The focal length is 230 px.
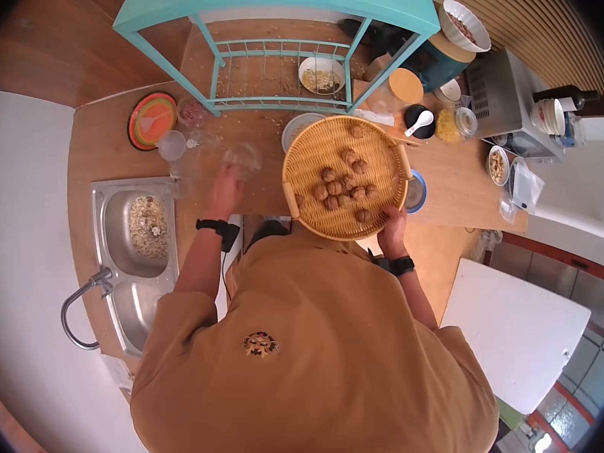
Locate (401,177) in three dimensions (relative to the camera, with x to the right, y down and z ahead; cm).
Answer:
(23.2, -11.4, 50.2)

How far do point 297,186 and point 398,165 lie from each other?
23.9 centimetres

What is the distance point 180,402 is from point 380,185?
52.9 cm

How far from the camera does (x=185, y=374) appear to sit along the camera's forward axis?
0.174m

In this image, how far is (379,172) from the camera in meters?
0.502

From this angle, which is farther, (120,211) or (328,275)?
(120,211)

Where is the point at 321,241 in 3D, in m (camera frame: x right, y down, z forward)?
(0.045, 0.034, 0.538)

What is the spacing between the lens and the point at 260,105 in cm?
57.4

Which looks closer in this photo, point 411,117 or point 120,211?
point 411,117

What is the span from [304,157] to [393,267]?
12.10 inches

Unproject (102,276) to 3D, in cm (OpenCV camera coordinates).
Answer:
(-75.9, 19.1, 63.1)

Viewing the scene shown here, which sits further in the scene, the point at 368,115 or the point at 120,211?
the point at 120,211

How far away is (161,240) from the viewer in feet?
2.719

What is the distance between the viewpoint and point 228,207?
1.701ft

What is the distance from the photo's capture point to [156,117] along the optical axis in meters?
0.592

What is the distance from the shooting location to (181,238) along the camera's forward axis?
0.675 meters

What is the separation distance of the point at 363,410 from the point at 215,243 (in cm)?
42.5

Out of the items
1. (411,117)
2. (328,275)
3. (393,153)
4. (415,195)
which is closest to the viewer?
(328,275)

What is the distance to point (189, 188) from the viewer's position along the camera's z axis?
2.169 feet

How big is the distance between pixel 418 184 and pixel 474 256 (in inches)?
67.73

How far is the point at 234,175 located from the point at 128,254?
65.8 cm

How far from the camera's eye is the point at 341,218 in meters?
0.528

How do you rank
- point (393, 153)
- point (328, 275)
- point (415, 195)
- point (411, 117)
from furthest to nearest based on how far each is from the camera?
1. point (415, 195)
2. point (411, 117)
3. point (393, 153)
4. point (328, 275)
